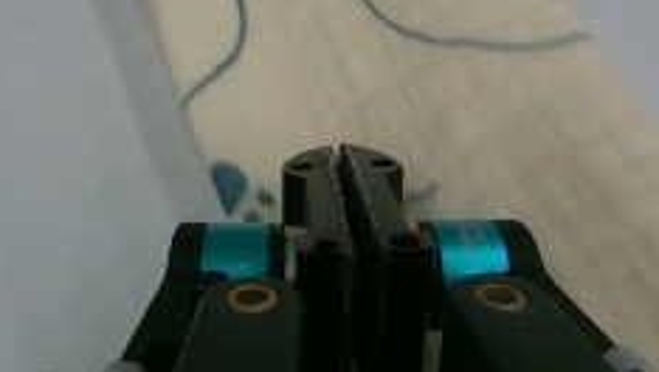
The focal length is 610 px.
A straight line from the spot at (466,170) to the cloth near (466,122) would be 9 mm long.
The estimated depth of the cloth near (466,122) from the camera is 107 mm.
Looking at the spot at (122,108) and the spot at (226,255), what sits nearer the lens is the spot at (226,255).
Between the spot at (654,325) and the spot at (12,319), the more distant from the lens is the spot at (12,319).
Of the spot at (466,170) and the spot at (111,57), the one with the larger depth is the spot at (111,57).
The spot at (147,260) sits 122 mm from the camera.
